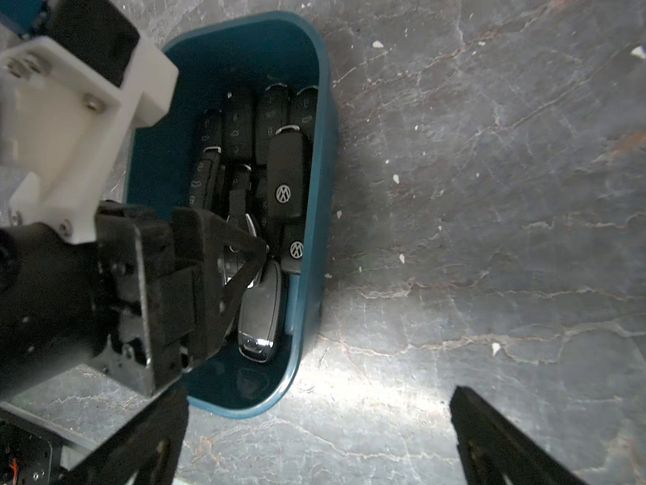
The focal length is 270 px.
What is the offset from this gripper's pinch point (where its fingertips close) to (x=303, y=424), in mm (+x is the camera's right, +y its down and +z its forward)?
(-17, 87, 124)

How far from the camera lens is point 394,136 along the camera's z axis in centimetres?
21.0

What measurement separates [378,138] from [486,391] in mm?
183

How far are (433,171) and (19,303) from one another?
22.2 centimetres

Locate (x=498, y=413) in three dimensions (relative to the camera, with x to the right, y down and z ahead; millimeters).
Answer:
(49, 45, 77)

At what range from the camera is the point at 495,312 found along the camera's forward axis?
180 millimetres

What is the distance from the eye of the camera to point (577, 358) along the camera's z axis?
0.163 metres

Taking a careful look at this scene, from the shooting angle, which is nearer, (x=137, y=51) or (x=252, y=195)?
(x=137, y=51)

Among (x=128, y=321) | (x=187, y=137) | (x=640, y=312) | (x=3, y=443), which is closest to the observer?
(x=128, y=321)

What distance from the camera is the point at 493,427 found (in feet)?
0.239

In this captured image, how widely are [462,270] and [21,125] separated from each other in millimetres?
233

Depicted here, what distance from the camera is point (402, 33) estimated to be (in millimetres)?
214

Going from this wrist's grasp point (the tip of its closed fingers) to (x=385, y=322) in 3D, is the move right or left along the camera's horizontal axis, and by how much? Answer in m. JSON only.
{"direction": "right", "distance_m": 0.046}

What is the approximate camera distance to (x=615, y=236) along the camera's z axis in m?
0.161

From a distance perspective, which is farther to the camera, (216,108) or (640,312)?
(216,108)

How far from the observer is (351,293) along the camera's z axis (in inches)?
8.37

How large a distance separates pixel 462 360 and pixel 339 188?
5.79 inches

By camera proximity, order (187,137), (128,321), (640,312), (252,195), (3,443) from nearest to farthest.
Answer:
(128,321) < (640,312) < (252,195) < (187,137) < (3,443)

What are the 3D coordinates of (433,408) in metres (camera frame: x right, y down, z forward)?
(0.076, 0.107, 0.188)

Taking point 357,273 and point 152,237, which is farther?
point 357,273

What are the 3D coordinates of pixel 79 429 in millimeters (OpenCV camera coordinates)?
(-283, 203, 314)

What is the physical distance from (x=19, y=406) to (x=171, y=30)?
1.609 feet

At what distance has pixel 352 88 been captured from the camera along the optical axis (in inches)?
8.87

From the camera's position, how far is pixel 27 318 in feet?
0.297

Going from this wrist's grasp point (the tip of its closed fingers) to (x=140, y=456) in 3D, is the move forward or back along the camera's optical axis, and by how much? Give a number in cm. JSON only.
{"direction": "back", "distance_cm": 2.4}

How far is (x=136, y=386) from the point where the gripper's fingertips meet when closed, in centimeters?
7.8

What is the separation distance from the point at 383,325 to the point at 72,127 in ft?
0.658
